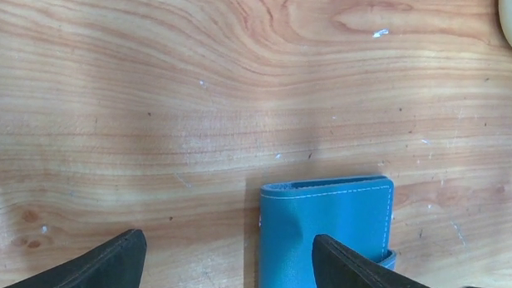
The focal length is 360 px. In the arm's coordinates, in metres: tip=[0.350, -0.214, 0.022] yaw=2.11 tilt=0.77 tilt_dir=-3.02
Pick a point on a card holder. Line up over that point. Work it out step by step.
Card holder: at (339, 207)
Spot straight below the gripper: (208, 229)
Gap right in the image ≈ 0.058 m
Gap up in the image ≈ 0.011 m
Image right, in the arm's axes = (cos(yaw), sin(yaw)) = (cos(2.11), sin(2.11)) = (-0.513, 0.858)
Image up, in the arm's axes = (-sin(yaw), cos(yaw)) = (-0.858, -0.513)
Move = gap right × image right + gap up × image up = 0.058 × (-0.513, 0.858) + 0.011 × (-0.858, -0.513) = (-0.039, 0.044) m
Goal = tip + move = (0.350, -0.214) + (-0.039, 0.044) = (0.311, -0.170) m
Length of the move = √((-0.039)² + 0.044²) = 0.059 m
Lined up before moving (within 0.02 m)? 0.059 ≥ 0.02, so no
